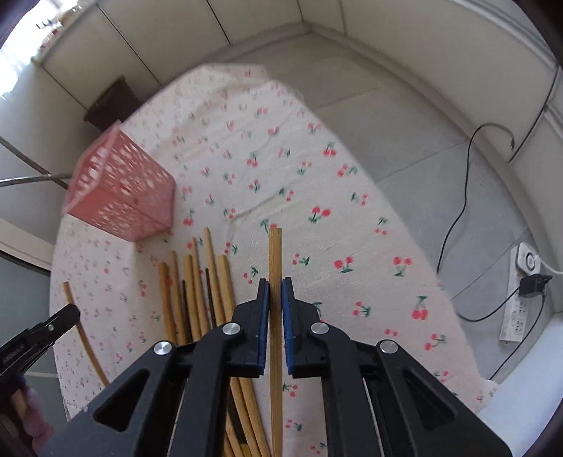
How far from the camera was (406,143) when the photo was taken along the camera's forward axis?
0.46 metres

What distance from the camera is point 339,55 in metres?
0.68

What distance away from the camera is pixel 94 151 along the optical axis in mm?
158

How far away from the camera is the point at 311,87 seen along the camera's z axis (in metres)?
0.63

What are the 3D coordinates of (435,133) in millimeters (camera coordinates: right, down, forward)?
(416, -256, 451)

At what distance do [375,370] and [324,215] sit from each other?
12.7 cm

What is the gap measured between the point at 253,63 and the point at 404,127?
0.74 m

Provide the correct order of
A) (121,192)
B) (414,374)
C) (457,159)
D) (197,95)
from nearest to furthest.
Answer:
(414,374) < (121,192) < (197,95) < (457,159)

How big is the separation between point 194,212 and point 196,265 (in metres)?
0.06

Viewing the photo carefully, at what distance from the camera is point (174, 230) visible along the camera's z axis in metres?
0.21

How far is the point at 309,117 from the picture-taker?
0.22 metres

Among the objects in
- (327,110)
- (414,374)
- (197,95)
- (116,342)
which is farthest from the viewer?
(327,110)

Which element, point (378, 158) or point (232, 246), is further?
point (378, 158)

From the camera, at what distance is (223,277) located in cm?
17.1

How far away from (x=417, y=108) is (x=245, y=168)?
0.60m

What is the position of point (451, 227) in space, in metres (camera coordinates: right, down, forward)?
(0.356, -0.003, 0.362)

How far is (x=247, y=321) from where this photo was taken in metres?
0.08

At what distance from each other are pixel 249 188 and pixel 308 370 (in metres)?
0.17

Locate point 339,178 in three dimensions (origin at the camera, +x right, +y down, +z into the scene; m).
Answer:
(0.049, -0.042, 0.179)

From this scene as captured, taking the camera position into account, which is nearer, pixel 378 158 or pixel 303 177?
pixel 303 177

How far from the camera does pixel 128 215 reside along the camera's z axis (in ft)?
0.56

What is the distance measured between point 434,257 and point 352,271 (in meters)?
0.33

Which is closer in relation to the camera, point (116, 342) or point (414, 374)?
point (414, 374)
